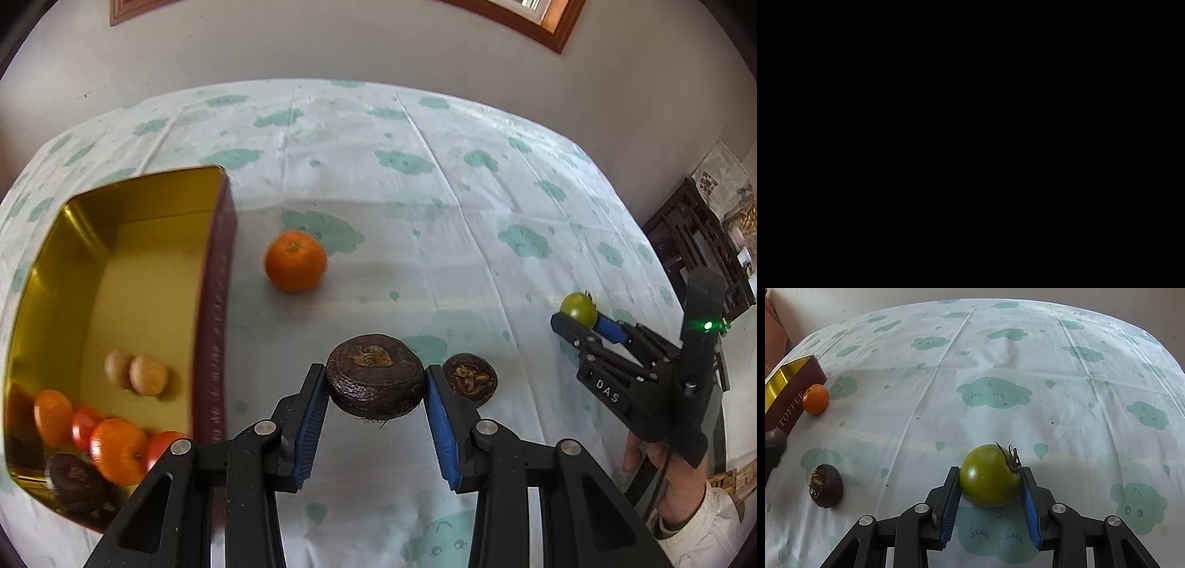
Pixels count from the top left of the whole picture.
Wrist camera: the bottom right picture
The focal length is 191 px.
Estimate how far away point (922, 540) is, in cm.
6.3
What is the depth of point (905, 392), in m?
0.188
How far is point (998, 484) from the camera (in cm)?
9.6
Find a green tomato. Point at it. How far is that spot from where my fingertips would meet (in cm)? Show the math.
Where the fingertips would meet: pixel (990, 475), depth ≈ 12.9 cm
Green tomato: pixel (990, 476), depth ≈ 9.7 cm
Forward = object depth − fingertip depth = 9.7 − 12.9 = -3.2 cm
Right of the fingertips ≈ 0.0 cm
Down from the fingertips ≈ -0.9 cm
Total distance = √(forward² + right² + down²) = √((-3.2)² + 0.0² + (-0.9)²) = 3.3 cm
